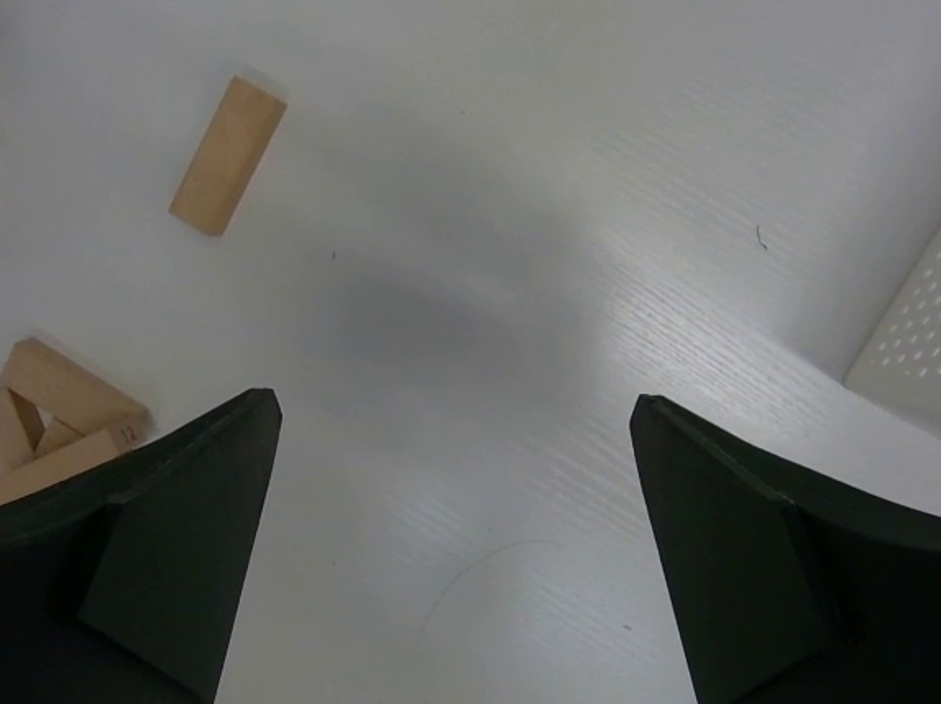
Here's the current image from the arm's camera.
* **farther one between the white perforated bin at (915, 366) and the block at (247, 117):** block
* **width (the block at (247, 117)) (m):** 0.028
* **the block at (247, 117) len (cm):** 7.5
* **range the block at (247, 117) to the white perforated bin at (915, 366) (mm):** 310
